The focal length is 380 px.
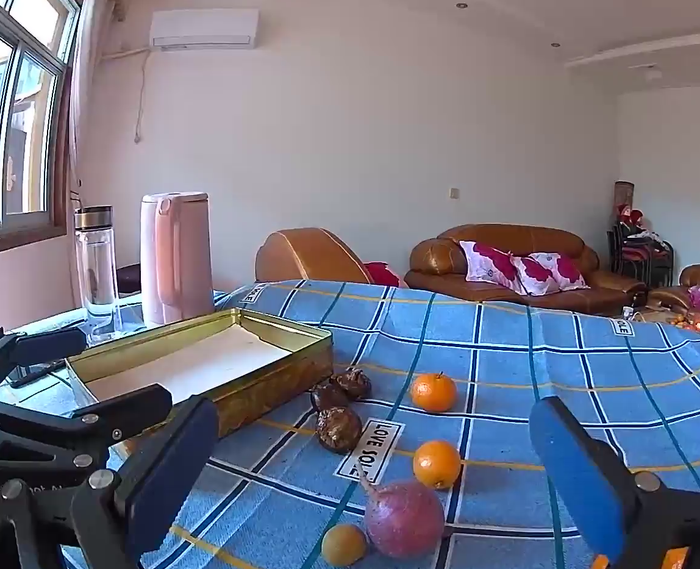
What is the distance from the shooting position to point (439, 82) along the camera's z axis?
9.159 feet

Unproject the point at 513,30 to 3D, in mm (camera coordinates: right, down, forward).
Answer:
(1539, -2484, 2764)

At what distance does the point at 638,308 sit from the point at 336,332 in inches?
134.18

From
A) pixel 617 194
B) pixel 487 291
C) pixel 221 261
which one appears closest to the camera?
pixel 487 291

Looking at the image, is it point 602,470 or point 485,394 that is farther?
point 485,394

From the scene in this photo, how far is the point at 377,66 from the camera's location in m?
2.611

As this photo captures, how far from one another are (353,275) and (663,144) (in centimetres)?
414.3

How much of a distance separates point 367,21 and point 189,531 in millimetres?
3258

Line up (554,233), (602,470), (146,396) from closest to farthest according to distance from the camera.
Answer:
(602,470), (146,396), (554,233)

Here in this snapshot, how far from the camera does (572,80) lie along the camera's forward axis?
3204 millimetres

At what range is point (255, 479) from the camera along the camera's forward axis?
0.258 m

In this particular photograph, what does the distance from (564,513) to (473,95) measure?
3.409 meters

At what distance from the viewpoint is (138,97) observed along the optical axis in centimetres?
213.4

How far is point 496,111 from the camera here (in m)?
3.000

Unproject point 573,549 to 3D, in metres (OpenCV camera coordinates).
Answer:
(0.144, 0.175, 0.167)

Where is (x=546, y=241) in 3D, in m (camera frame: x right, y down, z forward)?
(1.781, -0.396, 3.060)

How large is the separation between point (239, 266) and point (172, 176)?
83.0cm

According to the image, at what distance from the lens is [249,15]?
209.2 cm

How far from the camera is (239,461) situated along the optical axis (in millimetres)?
280

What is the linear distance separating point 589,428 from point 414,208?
277.1cm

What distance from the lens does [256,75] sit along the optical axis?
7.778ft

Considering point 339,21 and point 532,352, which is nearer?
point 532,352
